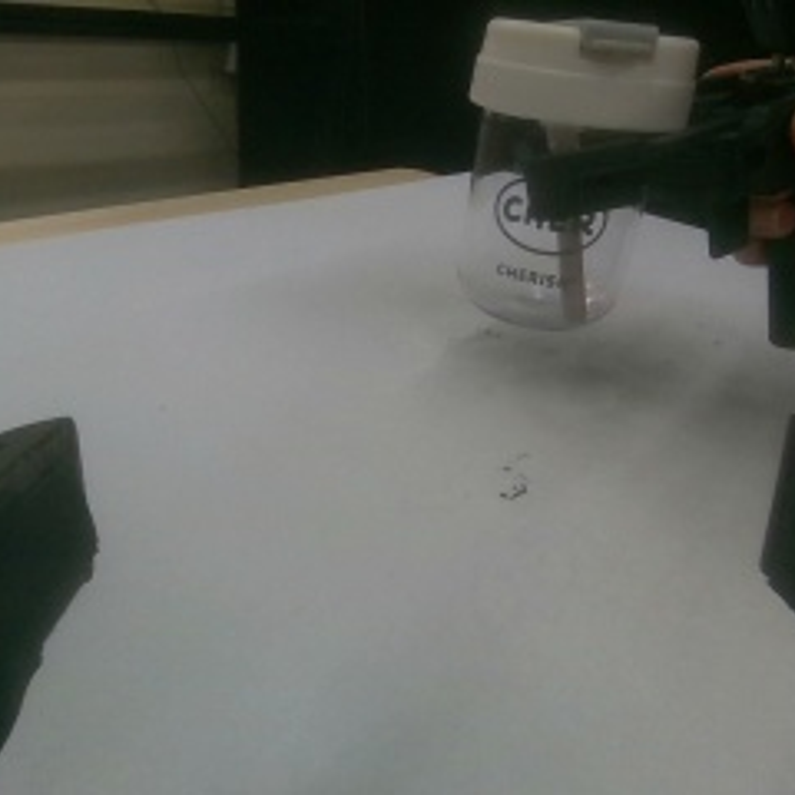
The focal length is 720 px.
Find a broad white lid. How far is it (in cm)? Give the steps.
Position in the image: (581, 74)
Edges: (477, 62), (695, 84)
Span in pixels = sqrt((695 - 477)^2 + (84 - 62)^2) = 219 px
Actual span: about 7.7 cm
Depth = focal length * actual span / span in pixels = 720 * 7.7 / 219 = 25.3 cm
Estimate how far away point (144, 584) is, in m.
0.192
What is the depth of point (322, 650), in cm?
17.9
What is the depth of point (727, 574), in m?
0.220
